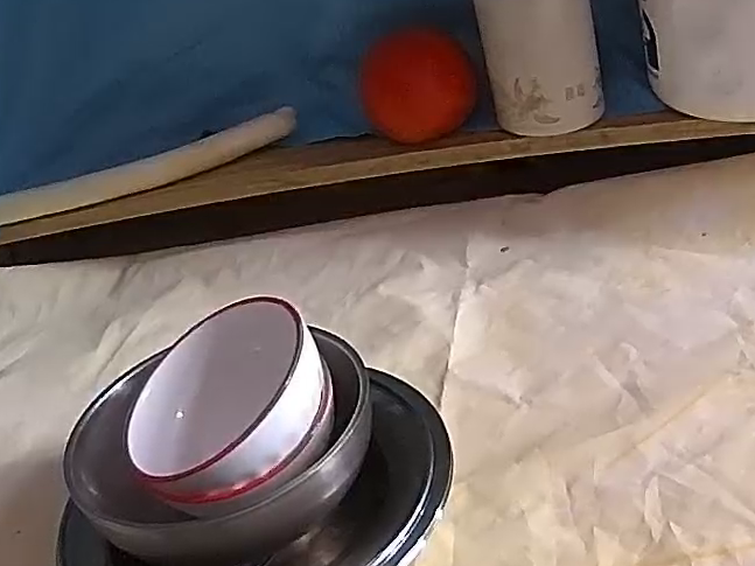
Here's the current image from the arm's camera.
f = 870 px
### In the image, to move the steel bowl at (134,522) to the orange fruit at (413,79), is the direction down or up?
up

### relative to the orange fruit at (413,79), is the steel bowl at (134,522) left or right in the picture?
left

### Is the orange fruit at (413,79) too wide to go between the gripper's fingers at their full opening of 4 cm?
yes

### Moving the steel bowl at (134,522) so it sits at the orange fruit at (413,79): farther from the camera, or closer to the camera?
farther

